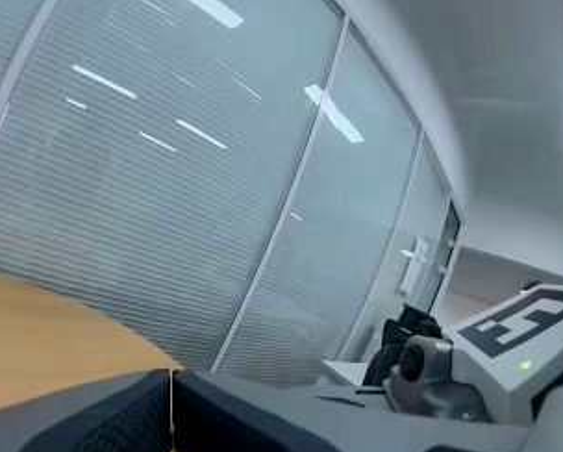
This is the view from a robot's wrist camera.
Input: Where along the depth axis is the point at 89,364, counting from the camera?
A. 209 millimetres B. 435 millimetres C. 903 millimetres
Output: B
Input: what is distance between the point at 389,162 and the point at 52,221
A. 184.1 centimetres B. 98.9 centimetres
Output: A
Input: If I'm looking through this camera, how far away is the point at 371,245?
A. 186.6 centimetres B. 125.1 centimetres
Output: A
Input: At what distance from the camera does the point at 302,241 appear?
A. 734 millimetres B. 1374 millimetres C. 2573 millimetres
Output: B
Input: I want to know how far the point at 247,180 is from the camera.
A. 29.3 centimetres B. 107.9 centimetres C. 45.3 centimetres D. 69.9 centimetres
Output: B
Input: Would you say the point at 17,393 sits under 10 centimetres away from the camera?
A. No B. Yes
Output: A
